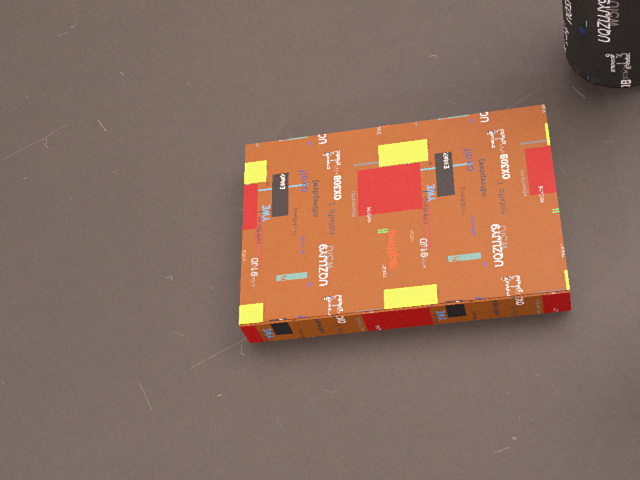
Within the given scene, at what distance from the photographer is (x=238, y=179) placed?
2.276ft

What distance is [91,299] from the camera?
0.672m

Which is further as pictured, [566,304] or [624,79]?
[624,79]

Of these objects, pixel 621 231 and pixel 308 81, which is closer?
pixel 621 231

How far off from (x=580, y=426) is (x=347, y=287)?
0.142 metres

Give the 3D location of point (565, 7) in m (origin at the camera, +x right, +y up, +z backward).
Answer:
(0.139, 0.132, -0.639)

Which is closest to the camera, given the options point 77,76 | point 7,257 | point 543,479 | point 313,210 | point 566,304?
point 543,479

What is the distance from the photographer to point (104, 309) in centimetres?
66.7

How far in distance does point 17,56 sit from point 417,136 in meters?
0.310

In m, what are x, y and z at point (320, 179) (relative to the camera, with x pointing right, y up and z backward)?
(0.000, 0.035, -0.653)

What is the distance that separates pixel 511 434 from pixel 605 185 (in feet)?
0.516

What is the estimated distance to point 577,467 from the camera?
0.558 metres

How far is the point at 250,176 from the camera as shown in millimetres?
665

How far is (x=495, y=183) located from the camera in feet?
2.053

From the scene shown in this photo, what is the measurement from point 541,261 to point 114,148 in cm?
29.2

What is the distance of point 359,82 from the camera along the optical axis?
2.336 ft

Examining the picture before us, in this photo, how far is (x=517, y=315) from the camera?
0.606 meters

